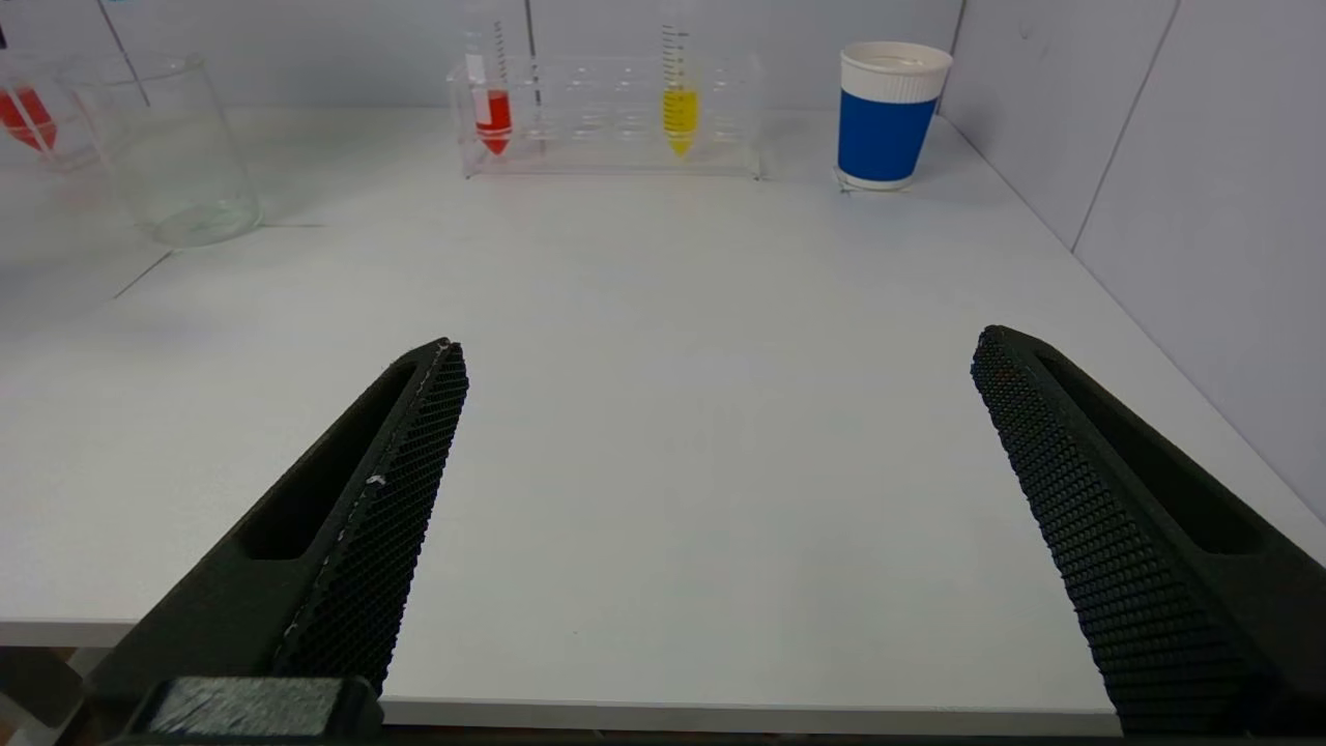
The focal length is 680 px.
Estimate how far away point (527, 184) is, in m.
0.53
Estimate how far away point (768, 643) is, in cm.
22.8
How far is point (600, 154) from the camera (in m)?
0.54
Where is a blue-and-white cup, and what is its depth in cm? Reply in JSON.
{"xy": [895, 70], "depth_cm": 45.6}
